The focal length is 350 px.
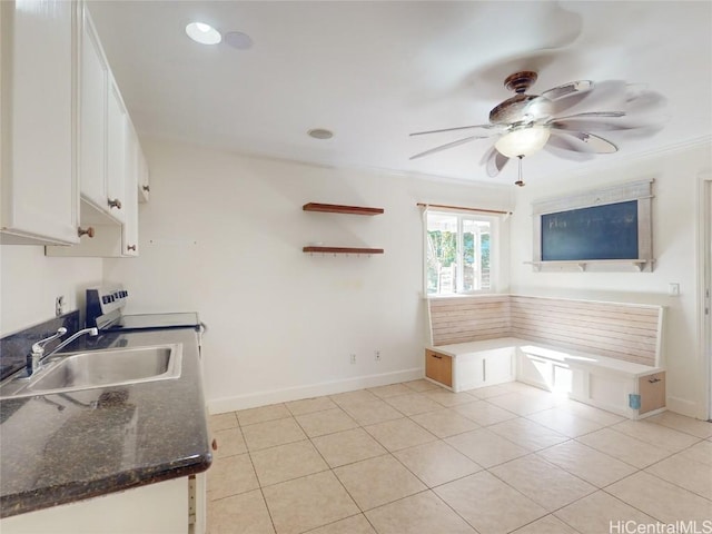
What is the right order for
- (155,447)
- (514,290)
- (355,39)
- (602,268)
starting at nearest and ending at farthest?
1. (155,447)
2. (355,39)
3. (602,268)
4. (514,290)

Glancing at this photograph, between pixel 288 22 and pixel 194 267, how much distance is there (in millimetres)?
2255

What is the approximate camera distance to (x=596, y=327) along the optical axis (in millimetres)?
3732

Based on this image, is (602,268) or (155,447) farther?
(602,268)

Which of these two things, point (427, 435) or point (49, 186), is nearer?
point (49, 186)

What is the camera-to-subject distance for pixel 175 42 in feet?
5.88

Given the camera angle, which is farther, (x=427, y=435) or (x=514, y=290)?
(x=514, y=290)

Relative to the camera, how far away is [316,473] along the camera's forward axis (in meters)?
2.35

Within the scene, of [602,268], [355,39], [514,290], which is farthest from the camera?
[514,290]

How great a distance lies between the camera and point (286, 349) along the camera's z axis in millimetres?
3592

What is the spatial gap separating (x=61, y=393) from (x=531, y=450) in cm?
287

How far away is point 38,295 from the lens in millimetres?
1688

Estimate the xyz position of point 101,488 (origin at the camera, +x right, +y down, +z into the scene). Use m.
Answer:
(-0.52, 0.46, 0.72)

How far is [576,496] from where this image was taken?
2086 mm

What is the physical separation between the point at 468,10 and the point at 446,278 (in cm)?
338

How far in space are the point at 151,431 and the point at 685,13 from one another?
2.70m

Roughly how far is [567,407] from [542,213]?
230 centimetres

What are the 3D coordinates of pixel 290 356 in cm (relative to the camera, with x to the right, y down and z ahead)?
(-67, 92, 361)

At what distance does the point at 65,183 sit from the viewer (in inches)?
38.1

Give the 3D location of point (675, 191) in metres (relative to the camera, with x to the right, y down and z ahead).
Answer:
(2.99, -0.70, 3.28)

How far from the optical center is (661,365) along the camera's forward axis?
10.8ft

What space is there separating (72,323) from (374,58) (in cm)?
229

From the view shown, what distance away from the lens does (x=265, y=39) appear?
5.81ft
